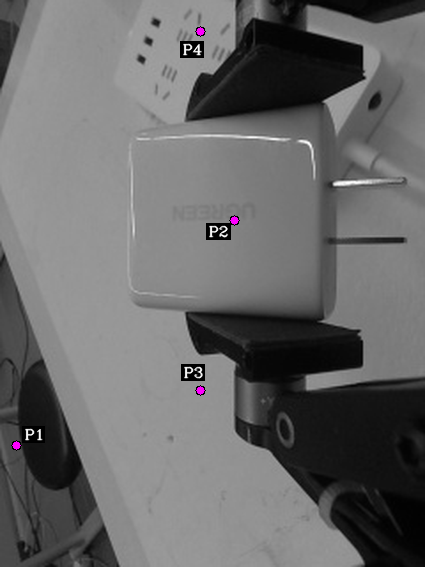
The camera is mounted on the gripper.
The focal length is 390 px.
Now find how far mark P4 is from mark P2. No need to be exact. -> 216 millimeters
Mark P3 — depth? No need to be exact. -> 288 millimeters
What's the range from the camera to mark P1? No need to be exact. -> 2142 millimeters
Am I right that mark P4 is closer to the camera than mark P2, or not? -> no
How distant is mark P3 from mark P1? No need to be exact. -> 2274 millimeters
